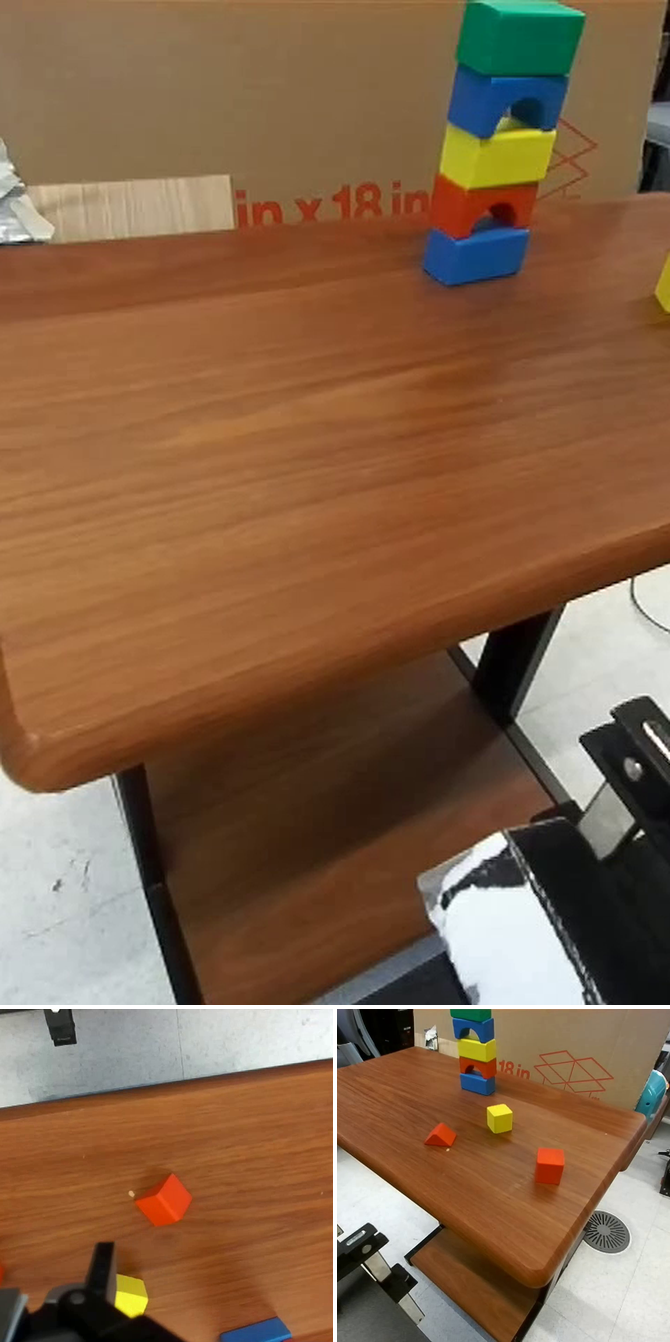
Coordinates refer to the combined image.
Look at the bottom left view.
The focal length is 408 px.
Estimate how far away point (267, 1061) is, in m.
1.017
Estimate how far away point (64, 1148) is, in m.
0.305
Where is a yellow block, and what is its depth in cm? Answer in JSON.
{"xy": [132, 1296], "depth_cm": 32.5}
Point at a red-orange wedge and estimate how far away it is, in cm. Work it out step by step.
Pixel: (164, 1200)
Edges: (145, 1215), (186, 1189)
Size in the image = sqrt((186 - 145)^2 + (1215 - 1189)^2) = 49 px
True size ≈ 3.9 cm
Distance from the camera = focal length * true size / size in the image = 408 * 3.9 / 49 = 32.5 cm
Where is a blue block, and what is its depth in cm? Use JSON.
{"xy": [256, 1332], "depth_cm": 38.2}
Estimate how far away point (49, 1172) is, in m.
0.311
